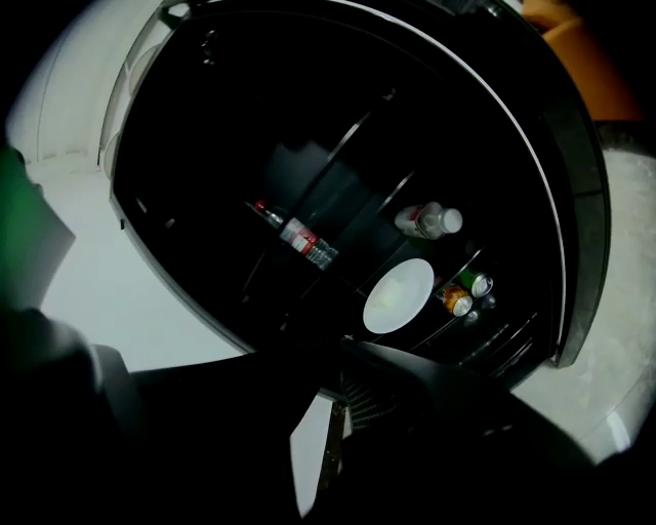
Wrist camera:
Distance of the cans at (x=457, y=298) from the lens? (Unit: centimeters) 28.8 centimetres
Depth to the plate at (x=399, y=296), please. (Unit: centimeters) 24.9 centimetres
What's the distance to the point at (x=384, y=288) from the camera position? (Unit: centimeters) 29.1 centimetres
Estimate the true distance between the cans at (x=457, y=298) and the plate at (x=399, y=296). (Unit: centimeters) 17.6 centimetres
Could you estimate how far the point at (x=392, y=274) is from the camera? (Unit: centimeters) 30.1 centimetres
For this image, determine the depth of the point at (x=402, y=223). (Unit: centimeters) 33.1 centimetres
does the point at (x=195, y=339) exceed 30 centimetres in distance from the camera yep
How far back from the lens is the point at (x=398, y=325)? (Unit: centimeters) 20.5 centimetres
